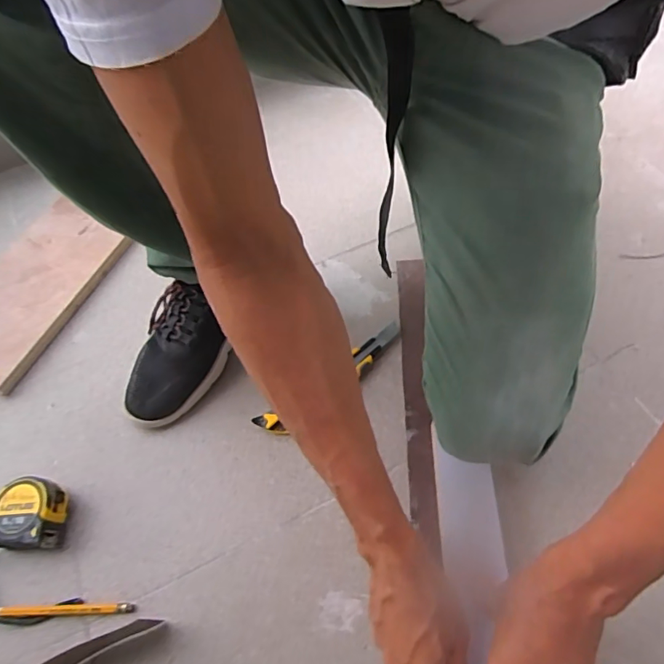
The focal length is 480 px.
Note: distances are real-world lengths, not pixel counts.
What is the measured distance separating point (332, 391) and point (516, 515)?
0.28m

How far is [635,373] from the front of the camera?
0.53m

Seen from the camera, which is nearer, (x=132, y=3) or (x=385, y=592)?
(x=132, y=3)

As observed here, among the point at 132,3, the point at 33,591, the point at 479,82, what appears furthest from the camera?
the point at 33,591

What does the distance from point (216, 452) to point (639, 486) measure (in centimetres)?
40.5

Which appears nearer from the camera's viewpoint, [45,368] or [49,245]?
[45,368]

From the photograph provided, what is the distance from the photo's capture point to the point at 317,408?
315 millimetres

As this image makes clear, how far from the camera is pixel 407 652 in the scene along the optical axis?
0.34 metres

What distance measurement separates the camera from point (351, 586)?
42.7cm

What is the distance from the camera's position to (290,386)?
0.31m

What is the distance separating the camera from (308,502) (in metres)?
0.48

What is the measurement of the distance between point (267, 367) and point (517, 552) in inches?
12.86

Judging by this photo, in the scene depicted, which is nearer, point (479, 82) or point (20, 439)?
point (479, 82)

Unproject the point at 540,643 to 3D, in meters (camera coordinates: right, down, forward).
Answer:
(0.139, 0.207, 0.306)

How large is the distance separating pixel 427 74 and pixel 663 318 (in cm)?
42.0

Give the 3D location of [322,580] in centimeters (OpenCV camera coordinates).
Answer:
(-0.9, 23.3, 43.6)

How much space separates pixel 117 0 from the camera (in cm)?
19.5

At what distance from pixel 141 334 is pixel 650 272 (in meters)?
0.66

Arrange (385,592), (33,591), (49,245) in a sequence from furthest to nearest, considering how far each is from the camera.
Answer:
(49,245), (33,591), (385,592)

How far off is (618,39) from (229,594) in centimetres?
60.8

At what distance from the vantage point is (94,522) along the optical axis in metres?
0.49

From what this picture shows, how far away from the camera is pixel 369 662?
0.40 m

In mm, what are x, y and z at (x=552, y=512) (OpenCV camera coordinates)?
(216, 177, 457)
